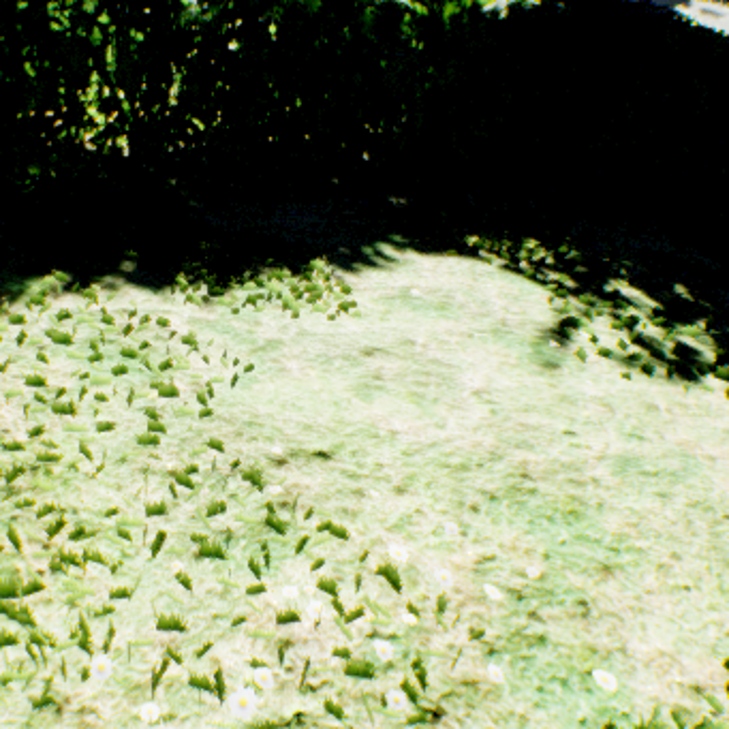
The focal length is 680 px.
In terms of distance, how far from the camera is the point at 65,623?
2.32 meters

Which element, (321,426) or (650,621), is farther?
(321,426)

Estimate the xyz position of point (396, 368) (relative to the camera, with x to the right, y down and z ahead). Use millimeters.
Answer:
(163, 21, 4365)

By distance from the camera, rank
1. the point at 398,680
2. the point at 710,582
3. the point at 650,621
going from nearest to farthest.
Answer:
the point at 398,680
the point at 650,621
the point at 710,582

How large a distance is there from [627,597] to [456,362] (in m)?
1.83

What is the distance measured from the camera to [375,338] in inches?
183

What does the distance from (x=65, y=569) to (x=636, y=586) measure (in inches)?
95.5

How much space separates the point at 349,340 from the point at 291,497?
1.67 meters

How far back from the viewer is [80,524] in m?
2.67

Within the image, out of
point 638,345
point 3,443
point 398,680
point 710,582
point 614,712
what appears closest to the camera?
point 398,680

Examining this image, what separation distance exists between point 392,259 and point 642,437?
2561mm

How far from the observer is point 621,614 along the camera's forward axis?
10.3ft

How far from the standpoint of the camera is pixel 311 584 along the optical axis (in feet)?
8.86

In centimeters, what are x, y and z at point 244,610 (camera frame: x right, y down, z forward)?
(-46, 91, 254)

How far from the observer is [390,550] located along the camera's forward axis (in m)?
2.85

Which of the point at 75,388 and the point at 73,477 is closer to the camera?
the point at 73,477

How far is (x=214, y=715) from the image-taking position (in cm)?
220

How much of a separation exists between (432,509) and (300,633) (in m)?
0.97

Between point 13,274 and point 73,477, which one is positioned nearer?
point 73,477

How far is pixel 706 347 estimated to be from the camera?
6081 mm

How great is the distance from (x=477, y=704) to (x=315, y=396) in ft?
5.80

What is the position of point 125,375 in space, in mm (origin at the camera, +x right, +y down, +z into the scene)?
(-1288, 58, 3488)

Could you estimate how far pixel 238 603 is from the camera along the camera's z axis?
2.55 metres
